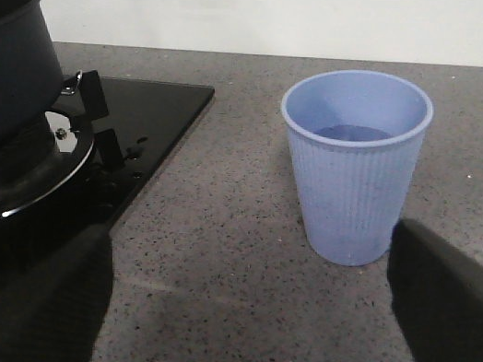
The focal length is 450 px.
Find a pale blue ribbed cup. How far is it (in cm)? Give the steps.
Pixel: (358, 122)
Endpoints: (311, 245), (370, 71)
Apparent span = sqrt((370 - 311)**2 + (245 - 71)**2) = 184 px
True span ~ 11.9 cm
Depth = focal length * true span / apparent span = 450 * 11.9 / 184 = 29.1 cm
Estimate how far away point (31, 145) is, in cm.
37.6
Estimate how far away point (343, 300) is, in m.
0.272
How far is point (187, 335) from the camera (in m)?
0.262
